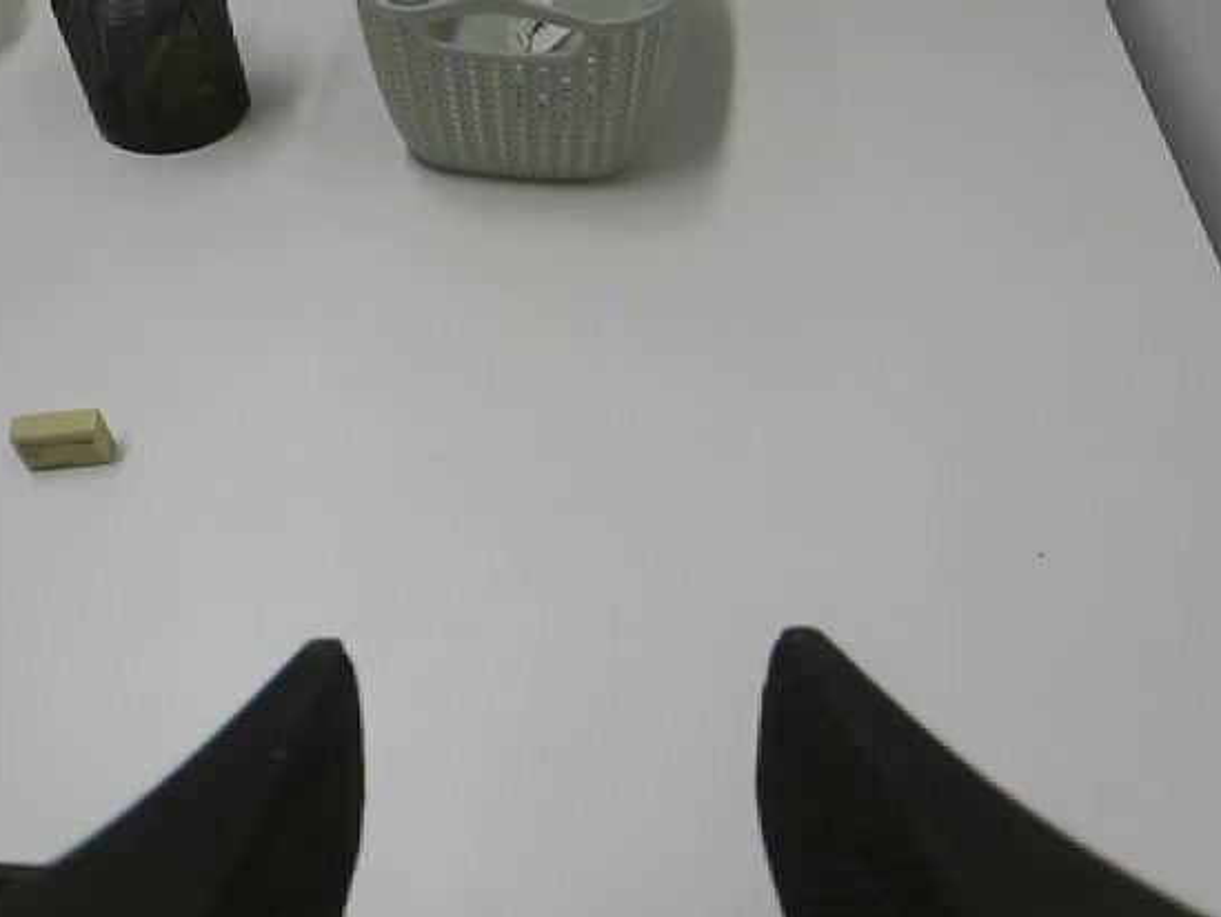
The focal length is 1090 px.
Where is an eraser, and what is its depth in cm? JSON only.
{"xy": [63, 436], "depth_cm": 40.8}
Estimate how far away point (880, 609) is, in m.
0.381
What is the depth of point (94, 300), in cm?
47.8
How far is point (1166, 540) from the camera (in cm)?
39.8
